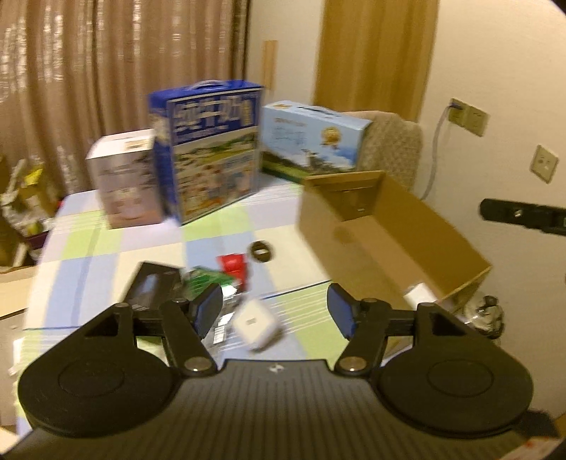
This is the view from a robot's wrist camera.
Input: I want the depth gap: how far behind pixel (456, 372) is pixel (332, 60)?
[a] 125.6 centimetres
[b] 61.0 centimetres
[c] 258.6 centimetres
[d] 29.6 centimetres
Output: b
Input: how far away is pixel (456, 372) from pixel (422, 97)
[a] 109.7 centimetres
[b] 187.0 centimetres
[c] 318.7 centimetres
[d] 64.3 centimetres
Output: a
Input: How big is the depth gap between pixel (177, 84) and pixel (231, 261)?
[a] 79.4 centimetres
[b] 37.5 centimetres
Output: a
Input: Measure pixel (177, 84) to pixel (109, 90), straight line.
[a] 56.2 centimetres
[b] 38.6 centimetres
Output: b
Input: Estimate the distance from the camera to pixel (422, 97).
[a] 46.1 centimetres
[b] 84.1 centimetres
[c] 25.3 centimetres
Output: b
Input: Identify the one closer to the camera: pixel (310, 230) or pixel (109, 90).
[a] pixel (109, 90)
[b] pixel (310, 230)
Output: b
Input: Checking: how far is pixel (231, 261) from pixel (332, 60)?
[a] 98.3 centimetres
[b] 152.3 centimetres
[c] 63.4 centimetres
Output: c
